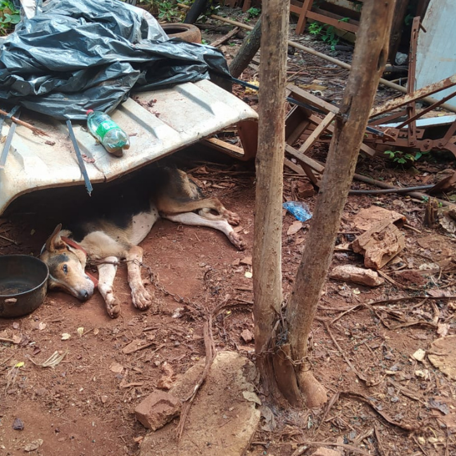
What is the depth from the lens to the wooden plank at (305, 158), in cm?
455.9
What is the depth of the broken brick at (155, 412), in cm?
273.6
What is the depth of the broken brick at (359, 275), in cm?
374.2
